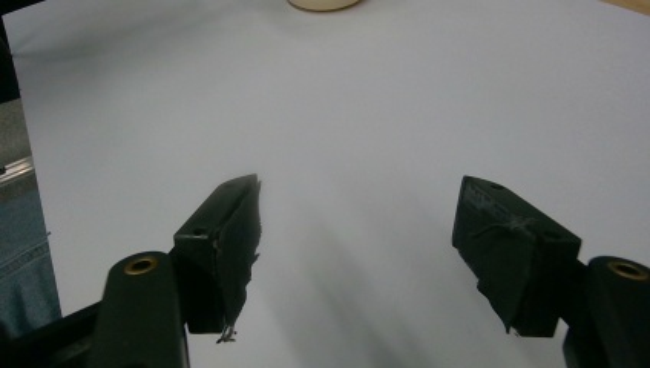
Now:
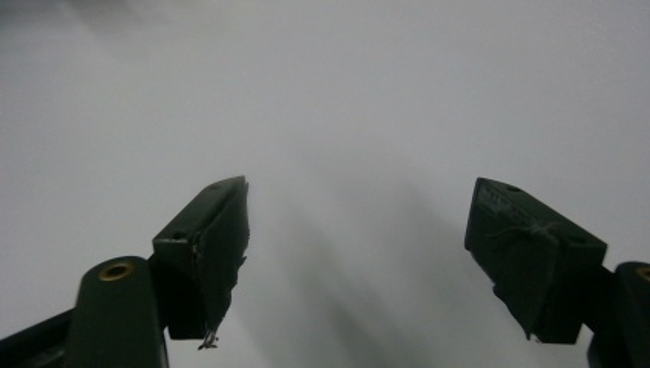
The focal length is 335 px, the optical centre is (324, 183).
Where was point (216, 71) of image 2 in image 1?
[275, 109]
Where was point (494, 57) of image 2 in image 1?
[544, 106]
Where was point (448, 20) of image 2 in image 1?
[497, 68]
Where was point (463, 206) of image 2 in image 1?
hidden
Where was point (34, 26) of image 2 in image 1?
[124, 64]
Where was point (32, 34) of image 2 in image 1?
[122, 71]
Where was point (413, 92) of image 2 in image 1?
[460, 138]
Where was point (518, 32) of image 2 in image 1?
[570, 82]
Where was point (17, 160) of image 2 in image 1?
[103, 181]
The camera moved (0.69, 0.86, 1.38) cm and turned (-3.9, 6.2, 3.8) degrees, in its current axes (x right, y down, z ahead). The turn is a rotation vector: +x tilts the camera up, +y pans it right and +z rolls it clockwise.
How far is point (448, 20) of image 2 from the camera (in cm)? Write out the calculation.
Same point in image 1: (497, 68)
Lens distortion: small
Without the rotation = (497, 68) rotated by (3.9, -6.2, -3.8) degrees = (449, 38)
Shift in y = 38 - 20 = 18 px
Pixels from centre = 38 - 183 = -145 px
Depth = (focal length · move down - pixels from centre · move ahead) / shift = (335 · 0.86 - (-145) · 1.38) / 18 = (288.1 - (-200.1)) / 18 = 488.2 / 18 = 27.1 cm
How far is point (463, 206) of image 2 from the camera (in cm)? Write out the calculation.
Same point in image 1: hidden, so can't triangulate
Depth ≈ 17.4 cm
